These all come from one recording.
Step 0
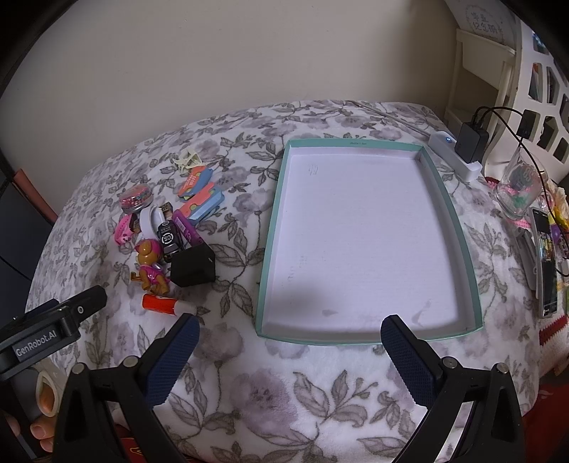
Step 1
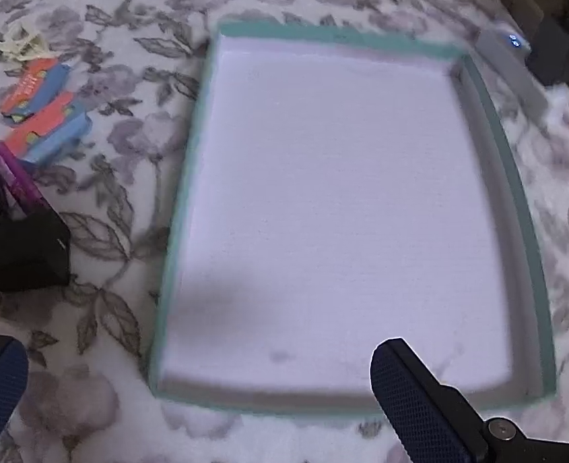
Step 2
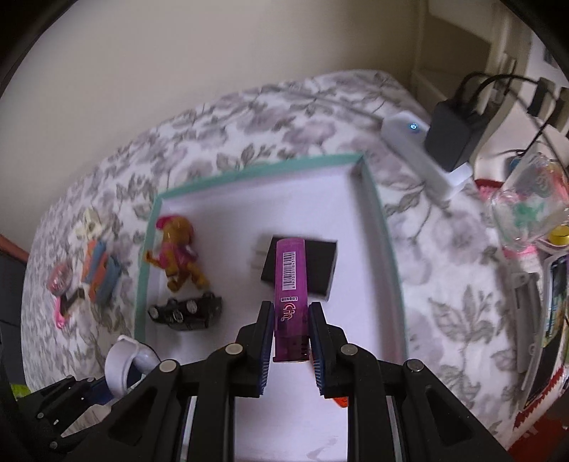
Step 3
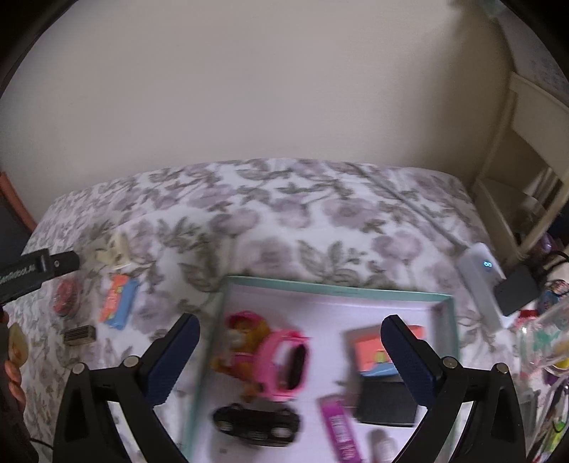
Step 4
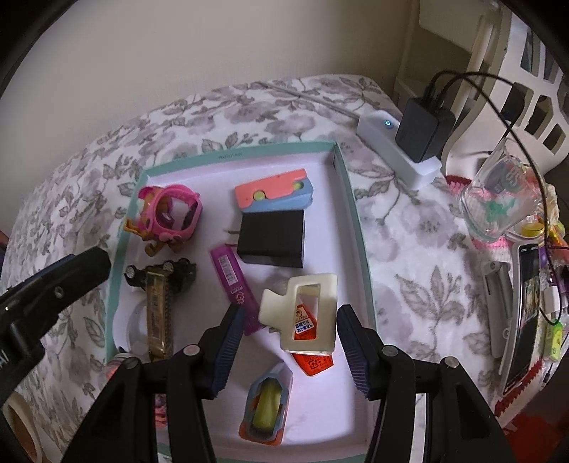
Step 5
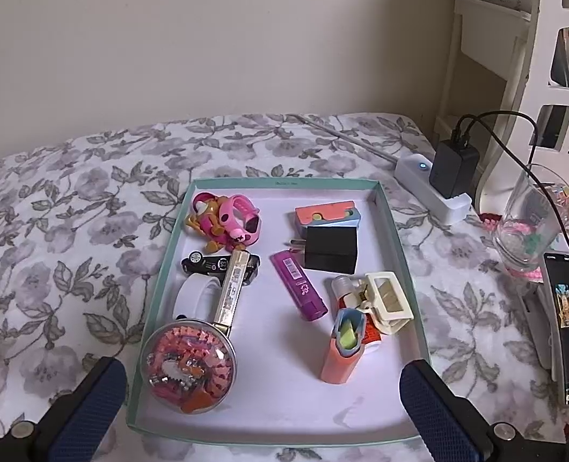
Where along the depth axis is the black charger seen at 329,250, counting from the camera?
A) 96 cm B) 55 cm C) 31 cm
C) 31 cm

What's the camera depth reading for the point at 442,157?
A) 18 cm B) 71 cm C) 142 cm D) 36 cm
D) 36 cm

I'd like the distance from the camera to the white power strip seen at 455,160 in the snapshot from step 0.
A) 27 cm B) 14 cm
A) 27 cm

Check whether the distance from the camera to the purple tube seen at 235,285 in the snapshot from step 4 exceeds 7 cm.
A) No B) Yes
B) Yes

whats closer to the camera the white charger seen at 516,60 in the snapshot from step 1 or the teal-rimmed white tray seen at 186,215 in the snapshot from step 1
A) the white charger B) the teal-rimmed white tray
B) the teal-rimmed white tray

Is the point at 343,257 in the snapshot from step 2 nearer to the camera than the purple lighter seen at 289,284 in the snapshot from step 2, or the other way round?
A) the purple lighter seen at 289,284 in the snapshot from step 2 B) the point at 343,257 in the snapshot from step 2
A) the purple lighter seen at 289,284 in the snapshot from step 2

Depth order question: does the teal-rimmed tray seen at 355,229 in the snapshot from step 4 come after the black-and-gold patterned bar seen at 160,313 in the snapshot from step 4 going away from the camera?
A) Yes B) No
A) Yes

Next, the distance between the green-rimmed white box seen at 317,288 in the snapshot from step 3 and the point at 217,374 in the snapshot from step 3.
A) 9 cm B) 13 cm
B) 13 cm

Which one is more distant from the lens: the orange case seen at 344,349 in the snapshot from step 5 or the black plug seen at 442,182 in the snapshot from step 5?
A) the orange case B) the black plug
B) the black plug

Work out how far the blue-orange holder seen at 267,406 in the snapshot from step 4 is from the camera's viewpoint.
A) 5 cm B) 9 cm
B) 9 cm

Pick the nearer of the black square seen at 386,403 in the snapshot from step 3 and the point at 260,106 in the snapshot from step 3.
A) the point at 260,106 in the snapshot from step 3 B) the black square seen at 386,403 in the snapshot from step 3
B) the black square seen at 386,403 in the snapshot from step 3

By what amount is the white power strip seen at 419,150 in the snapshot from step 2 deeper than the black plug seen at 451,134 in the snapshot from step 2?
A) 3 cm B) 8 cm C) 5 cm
C) 5 cm

